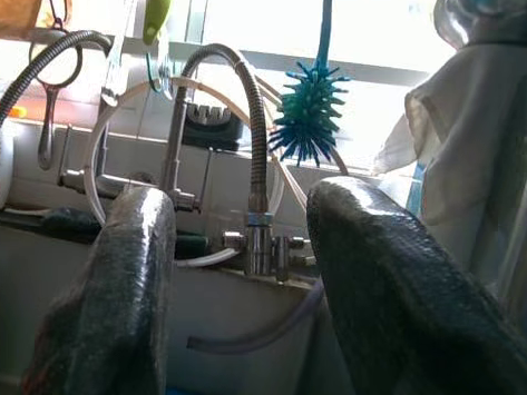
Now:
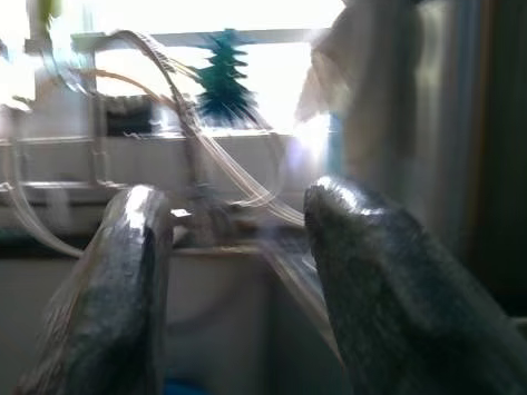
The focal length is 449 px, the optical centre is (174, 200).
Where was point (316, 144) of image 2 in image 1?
[397, 193]
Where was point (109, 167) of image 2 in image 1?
[178, 175]
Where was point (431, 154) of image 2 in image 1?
[518, 229]
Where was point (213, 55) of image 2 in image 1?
[297, 82]
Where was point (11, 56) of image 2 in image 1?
[114, 53]
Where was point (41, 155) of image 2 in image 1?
[120, 150]
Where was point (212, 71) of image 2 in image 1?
[292, 98]
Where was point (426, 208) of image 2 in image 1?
[500, 287]
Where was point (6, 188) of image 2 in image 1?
[81, 175]
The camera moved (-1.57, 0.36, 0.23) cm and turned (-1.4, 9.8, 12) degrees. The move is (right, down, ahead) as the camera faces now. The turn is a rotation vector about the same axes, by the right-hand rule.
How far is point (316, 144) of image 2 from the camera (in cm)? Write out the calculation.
In image 1: (397, 193)
Lens distortion: small
With the camera's turn undone = (397, 193) rotated by (1.4, -9.8, -12) degrees = (302, 147)
Shift in x = 302 - 316 = -14 px
Pixels from centre = 302 - 174 = 128 px
Depth = (focal length * move right - pixels from centre * move ahead) / shift = (449 * (-1.57) - 128 * 0.23) / (-14) = (-704.93 - 29.44) / (-14) = -734.37 / (-14) = 52.5 cm
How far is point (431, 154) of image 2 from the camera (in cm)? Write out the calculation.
In image 1: (518, 229)
Lens distortion: too large to triangulate
Estimated depth ~ 34.0 cm
